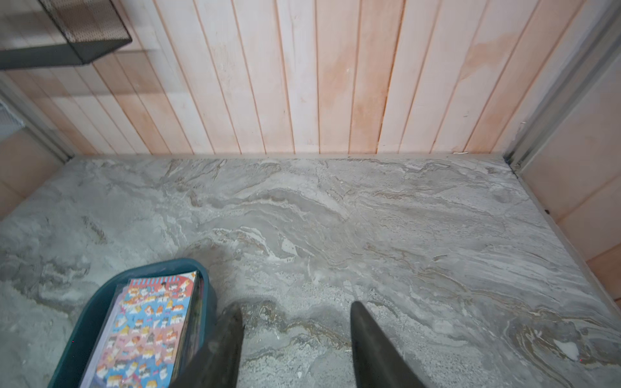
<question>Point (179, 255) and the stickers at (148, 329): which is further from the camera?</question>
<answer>point (179, 255)</answer>
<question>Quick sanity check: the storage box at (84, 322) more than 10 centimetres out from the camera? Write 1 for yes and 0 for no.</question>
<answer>1</answer>
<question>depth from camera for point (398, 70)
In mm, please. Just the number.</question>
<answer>401</answer>
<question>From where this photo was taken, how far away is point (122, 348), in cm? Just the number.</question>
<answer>26.0</answer>
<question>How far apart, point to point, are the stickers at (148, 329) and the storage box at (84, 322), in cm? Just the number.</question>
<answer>7.9</answer>
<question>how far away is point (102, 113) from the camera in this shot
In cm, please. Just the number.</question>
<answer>56.4</answer>
